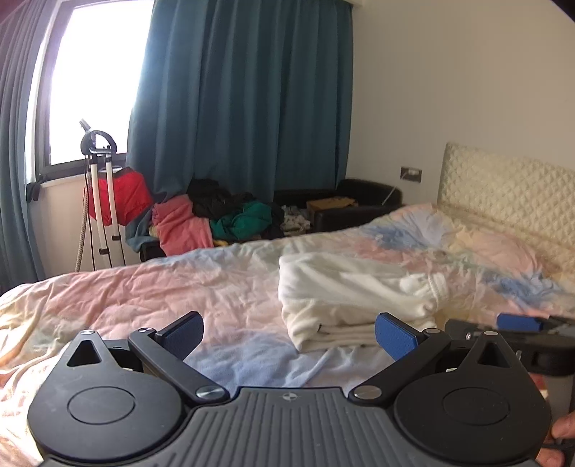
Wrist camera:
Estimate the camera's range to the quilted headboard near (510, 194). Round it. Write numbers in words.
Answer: one hundred four centimetres
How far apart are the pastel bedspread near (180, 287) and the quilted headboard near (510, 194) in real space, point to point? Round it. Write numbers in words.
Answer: one hundred fifty-five centimetres
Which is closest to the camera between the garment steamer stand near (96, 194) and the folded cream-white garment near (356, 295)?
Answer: the folded cream-white garment
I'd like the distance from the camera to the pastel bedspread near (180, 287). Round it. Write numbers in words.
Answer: sixty-two centimetres
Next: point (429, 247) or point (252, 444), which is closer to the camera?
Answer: point (252, 444)
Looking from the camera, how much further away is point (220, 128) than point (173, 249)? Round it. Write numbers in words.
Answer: thirty centimetres
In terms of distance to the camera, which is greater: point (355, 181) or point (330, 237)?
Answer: point (355, 181)
